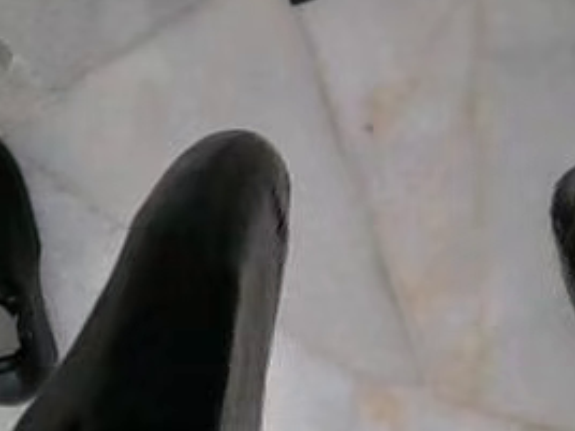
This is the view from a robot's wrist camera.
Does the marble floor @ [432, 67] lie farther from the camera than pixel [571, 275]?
Yes.
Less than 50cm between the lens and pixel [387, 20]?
No.
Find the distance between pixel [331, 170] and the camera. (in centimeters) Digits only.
66.0
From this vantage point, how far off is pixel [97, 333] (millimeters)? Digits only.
73
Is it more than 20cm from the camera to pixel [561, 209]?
No.
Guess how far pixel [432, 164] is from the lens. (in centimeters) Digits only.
67.1
